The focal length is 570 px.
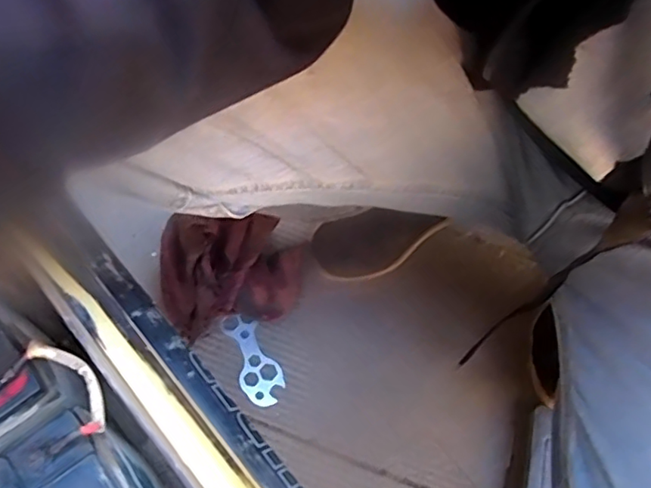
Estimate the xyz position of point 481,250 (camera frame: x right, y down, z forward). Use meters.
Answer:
(0.186, 0.008, 0.702)

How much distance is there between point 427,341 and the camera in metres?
0.639

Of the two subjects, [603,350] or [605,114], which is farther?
[603,350]

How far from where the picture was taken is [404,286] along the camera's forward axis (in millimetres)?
676

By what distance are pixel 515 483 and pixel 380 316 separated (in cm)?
21.4

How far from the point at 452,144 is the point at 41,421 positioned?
0.297 metres

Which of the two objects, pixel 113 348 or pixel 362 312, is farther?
pixel 362 312

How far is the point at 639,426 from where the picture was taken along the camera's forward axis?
1.183ft

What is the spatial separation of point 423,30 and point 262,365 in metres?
0.369

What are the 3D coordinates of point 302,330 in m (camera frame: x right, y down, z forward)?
(-0.025, 0.095, 0.626)

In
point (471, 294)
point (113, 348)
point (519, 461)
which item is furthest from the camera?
point (471, 294)

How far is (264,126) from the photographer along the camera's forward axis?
12.84 inches

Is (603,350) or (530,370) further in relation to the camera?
(530,370)

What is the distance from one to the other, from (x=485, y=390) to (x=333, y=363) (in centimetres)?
16.3

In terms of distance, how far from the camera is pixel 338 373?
0.606 meters

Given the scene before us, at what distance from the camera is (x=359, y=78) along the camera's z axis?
1.154 ft

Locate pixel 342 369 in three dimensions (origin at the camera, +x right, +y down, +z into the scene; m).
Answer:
(0.018, 0.133, 0.610)

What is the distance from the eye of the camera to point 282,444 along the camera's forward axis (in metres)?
0.567

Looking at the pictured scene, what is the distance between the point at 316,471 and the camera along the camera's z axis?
1.842ft

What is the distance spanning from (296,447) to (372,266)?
212 millimetres

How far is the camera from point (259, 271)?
60.5 centimetres

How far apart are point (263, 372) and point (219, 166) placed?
0.317 meters

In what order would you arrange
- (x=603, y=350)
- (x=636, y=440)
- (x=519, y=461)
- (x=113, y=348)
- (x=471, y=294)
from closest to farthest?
(x=113, y=348) → (x=636, y=440) → (x=603, y=350) → (x=519, y=461) → (x=471, y=294)
